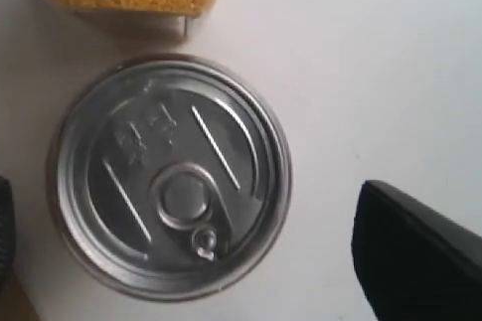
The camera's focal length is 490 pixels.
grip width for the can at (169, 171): 72 mm
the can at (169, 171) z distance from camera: 149 mm
